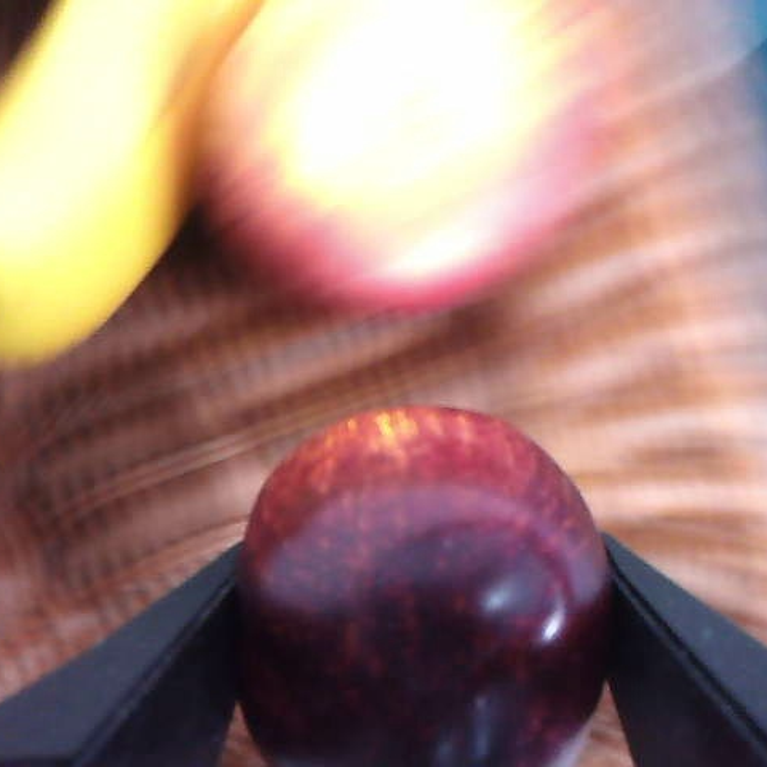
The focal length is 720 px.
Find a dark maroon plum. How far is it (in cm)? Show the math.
Position in the image: (425, 571)
Edge pixels: (240, 587), (609, 587)
Apparent size = 609 - 240 = 369 px
True size ~ 5.1 cm
Distance = focal length * true size / apparent size = 720 * 5.1 / 369 = 10.0 cm
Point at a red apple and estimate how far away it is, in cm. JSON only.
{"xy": [398, 147], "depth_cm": 12.9}
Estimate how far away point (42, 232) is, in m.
0.122
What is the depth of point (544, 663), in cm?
9.3
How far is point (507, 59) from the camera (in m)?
0.127
